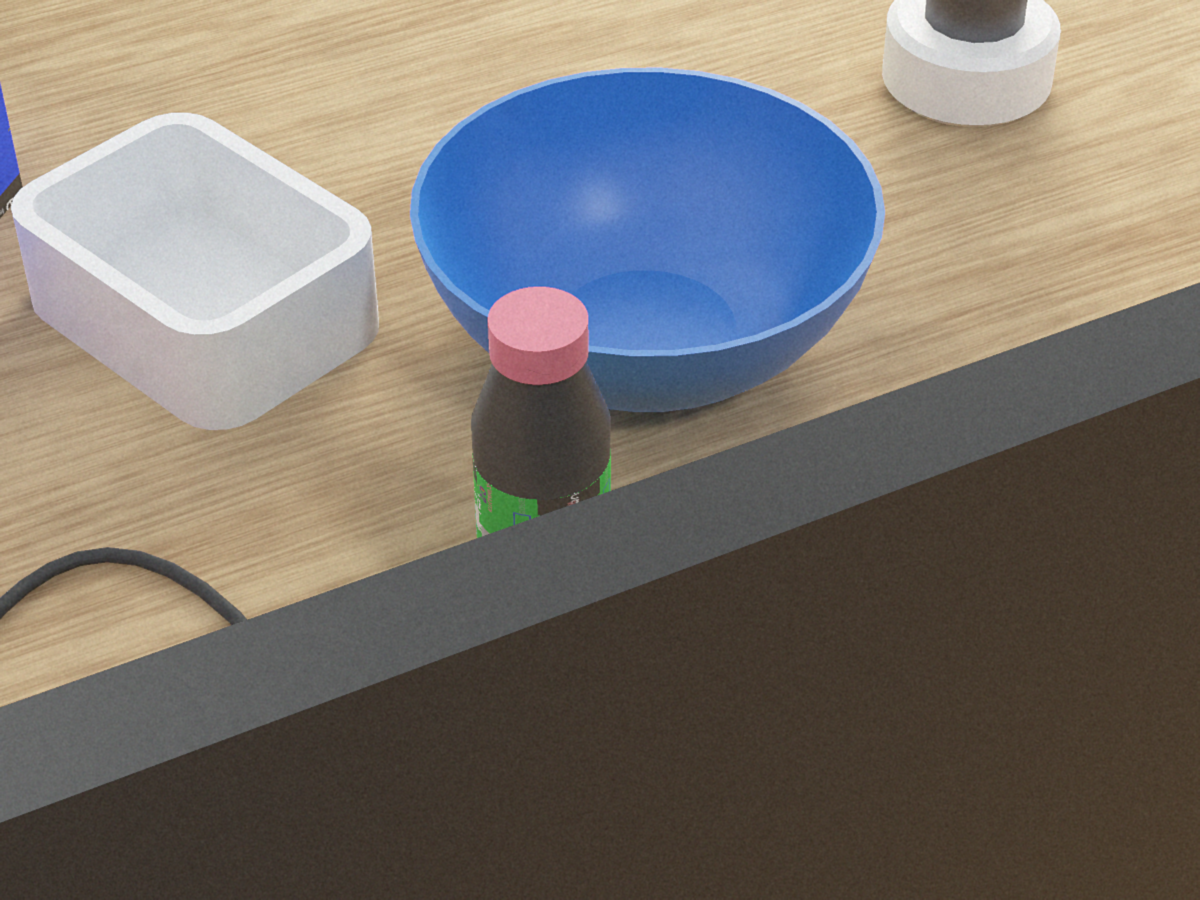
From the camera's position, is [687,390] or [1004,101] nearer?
[687,390]

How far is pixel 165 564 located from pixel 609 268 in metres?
0.224

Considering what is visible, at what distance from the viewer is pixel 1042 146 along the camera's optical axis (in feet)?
3.241

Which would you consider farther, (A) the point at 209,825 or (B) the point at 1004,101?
(B) the point at 1004,101

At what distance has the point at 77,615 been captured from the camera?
792mm

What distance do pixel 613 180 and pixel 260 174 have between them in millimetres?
140

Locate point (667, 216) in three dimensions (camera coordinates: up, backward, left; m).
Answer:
(0.093, -0.929, -0.027)

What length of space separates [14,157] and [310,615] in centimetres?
65.6

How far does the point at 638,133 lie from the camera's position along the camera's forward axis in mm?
926

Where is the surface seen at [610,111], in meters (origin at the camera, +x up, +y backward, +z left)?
(0.134, -0.922, -0.004)

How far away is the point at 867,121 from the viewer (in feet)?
3.285

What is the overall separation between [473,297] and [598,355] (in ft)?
0.329

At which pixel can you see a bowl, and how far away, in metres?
(655, 225), 0.929 metres

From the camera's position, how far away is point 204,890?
1.130ft

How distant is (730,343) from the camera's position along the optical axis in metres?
0.795

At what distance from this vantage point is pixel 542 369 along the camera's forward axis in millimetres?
690

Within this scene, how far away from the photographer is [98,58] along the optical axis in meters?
1.038

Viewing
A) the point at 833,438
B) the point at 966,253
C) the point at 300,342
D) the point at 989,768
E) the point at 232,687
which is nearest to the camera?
the point at 232,687
